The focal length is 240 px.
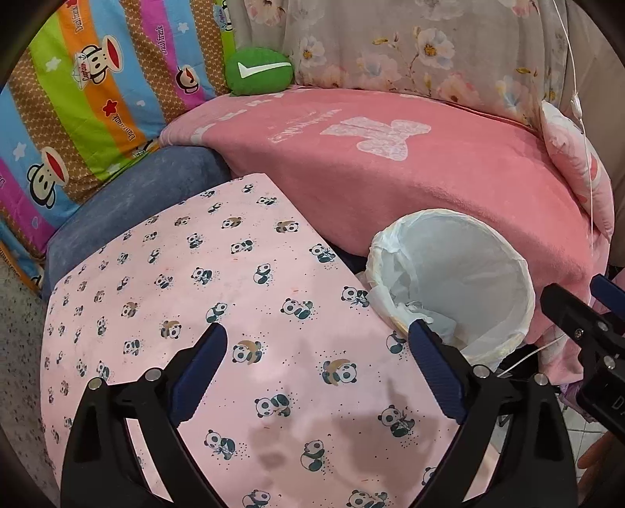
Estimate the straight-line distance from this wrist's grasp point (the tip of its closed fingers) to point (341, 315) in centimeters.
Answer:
13.5

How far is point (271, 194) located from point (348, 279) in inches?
9.16

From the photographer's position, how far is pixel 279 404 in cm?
19.9

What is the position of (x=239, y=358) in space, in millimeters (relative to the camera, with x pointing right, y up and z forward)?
(-85, -110, 232)

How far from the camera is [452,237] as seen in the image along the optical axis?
0.359 m

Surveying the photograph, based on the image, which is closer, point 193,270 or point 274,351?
point 274,351

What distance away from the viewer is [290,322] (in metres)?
0.259

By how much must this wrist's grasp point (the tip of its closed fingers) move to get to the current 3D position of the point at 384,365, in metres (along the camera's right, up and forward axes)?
(0.067, -0.075, 0.086)

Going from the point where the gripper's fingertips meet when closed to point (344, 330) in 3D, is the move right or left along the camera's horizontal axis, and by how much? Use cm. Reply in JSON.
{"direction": "right", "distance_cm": 2.8}

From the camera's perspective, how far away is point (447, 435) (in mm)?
157

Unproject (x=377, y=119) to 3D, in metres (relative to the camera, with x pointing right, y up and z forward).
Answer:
(0.161, 0.369, 0.563)

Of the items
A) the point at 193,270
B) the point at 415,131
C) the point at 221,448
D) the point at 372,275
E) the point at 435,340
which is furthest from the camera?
the point at 415,131

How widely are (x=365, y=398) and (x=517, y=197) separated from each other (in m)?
0.429

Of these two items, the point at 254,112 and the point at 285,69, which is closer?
the point at 254,112

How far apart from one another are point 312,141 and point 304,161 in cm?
5.1

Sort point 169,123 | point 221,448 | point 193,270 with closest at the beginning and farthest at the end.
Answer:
point 221,448 < point 193,270 < point 169,123

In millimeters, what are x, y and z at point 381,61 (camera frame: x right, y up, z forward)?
(256, 795, 717)

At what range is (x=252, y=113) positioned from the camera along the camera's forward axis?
69.5 centimetres

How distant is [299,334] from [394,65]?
1.019 metres

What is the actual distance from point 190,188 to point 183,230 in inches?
14.19

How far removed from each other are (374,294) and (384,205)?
0.752 feet

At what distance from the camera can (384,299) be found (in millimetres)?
250

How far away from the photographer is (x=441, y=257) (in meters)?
0.393

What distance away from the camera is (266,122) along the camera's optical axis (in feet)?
1.976

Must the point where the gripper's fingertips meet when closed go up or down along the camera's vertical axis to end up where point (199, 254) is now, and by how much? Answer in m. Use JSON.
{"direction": "up", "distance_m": 0.037}

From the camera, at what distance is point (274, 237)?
349 mm

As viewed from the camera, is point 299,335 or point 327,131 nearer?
point 299,335
